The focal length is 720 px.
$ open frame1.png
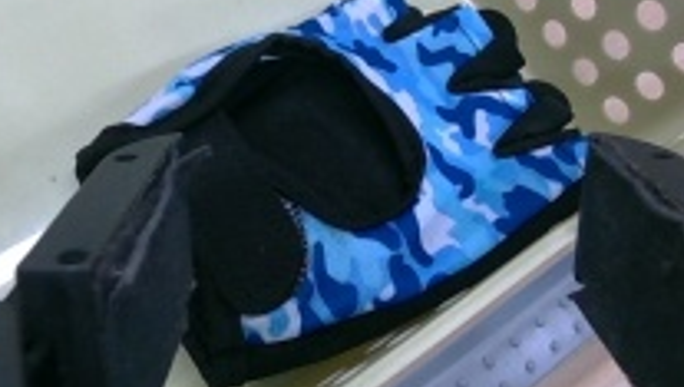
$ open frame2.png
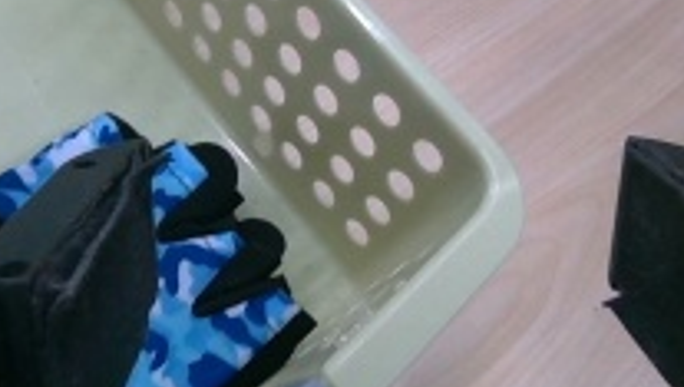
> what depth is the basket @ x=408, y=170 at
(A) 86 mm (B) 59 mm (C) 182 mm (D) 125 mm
C
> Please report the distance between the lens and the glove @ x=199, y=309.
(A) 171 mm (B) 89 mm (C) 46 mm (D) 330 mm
A
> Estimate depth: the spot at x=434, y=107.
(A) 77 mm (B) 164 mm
B
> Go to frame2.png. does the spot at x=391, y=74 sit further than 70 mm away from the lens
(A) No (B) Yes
B
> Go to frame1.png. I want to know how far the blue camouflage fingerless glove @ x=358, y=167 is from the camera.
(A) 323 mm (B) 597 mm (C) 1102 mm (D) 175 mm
D
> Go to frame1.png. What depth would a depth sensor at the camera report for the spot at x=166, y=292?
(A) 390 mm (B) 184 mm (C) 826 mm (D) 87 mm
D
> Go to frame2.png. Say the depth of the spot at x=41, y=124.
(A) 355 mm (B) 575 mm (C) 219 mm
C
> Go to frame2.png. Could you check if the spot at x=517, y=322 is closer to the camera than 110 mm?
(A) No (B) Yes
A
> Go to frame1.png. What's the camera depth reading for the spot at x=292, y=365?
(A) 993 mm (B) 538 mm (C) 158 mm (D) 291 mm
C
